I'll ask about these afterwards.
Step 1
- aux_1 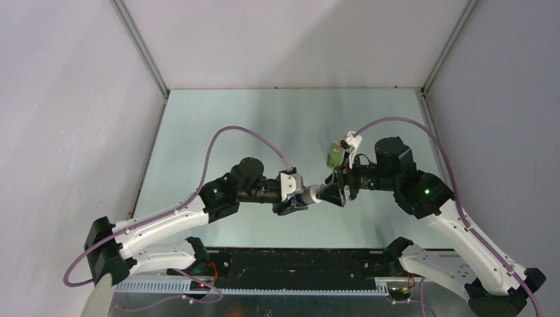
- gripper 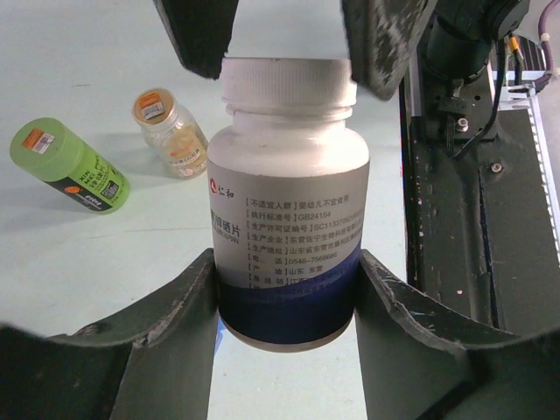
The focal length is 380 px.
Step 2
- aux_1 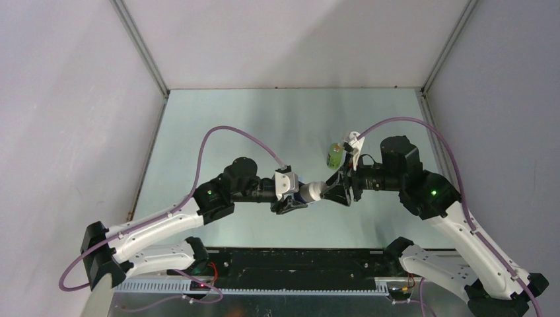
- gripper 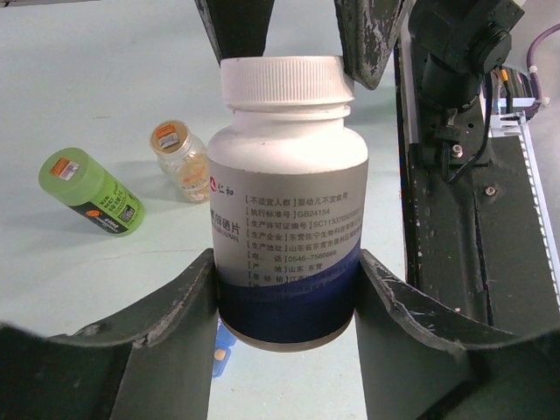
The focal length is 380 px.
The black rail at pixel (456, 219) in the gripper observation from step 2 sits 14.6 inches from the camera.
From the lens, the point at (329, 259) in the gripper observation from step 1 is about 4.3 inches away.
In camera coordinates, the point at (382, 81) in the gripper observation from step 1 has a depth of 3.1 inches.
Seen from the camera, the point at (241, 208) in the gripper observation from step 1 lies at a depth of 4.1 inches.
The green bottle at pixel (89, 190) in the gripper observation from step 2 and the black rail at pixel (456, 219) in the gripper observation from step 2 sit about 14.0 inches from each other.
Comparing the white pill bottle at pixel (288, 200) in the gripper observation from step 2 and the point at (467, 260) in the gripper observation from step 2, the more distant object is the point at (467, 260) in the gripper observation from step 2.
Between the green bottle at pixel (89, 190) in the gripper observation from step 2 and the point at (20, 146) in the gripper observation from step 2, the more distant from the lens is the point at (20, 146) in the gripper observation from step 2.
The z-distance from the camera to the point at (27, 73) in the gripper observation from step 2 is 23.1 inches.
